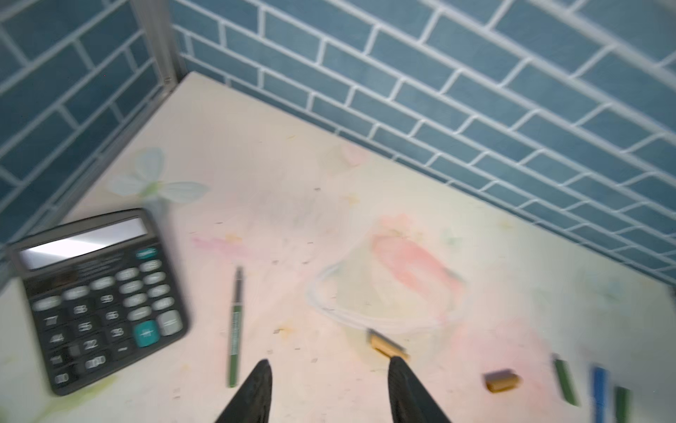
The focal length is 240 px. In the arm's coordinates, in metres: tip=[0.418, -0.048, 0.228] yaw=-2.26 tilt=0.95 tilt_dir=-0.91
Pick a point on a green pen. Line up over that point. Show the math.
Green pen: at (236, 335)
Going straight down, the gripper lands at: (272, 360)
Error right in the picture ≈ -0.044 m
Error up in the picture ≈ 0.026 m
Picture right, in the arm's axes = (cos(yaw), sin(yaw)) = (cos(-2.26), sin(-2.26)) = (-0.636, -0.772)
Picture up, in the arm's axes = (-sin(yaw), cos(yaw)) = (0.772, -0.636)
Move = error right * picture right + error up * picture up = -0.044 * (-0.636, -0.772) + 0.026 * (0.772, -0.636) = (0.048, 0.017) m
Target = tip + move = (0.418, -0.048) + (0.048, 0.017) = (0.466, -0.031) m
Length of the move = sqrt(0.048^2 + 0.017^2) = 0.051 m
Lined up before moving (within 0.02 m)? 0.051 >= 0.02, so no
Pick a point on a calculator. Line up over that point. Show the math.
Calculator: at (95, 270)
Going straight down, the gripper lands at: (272, 360)
Error right in the picture ≈ -0.192 m
Error up in the picture ≈ 0.082 m
Picture right, in the arm's axes = (cos(yaw), sin(yaw)) = (cos(-2.26), sin(-2.26)) = (-0.636, -0.772)
Picture up, in the arm's axes = (-sin(yaw), cos(yaw)) = (0.772, -0.636)
Move = error right * picture right + error up * picture up = -0.192 * (-0.636, -0.772) + 0.082 * (0.772, -0.636) = (0.185, 0.096) m
Target = tip + move = (0.418, -0.048) + (0.185, 0.096) = (0.603, 0.048) m
Length of the move = sqrt(0.185^2 + 0.096^2) = 0.208 m
Lined up before moving (within 0.02 m)? 0.208 >= 0.02, so no
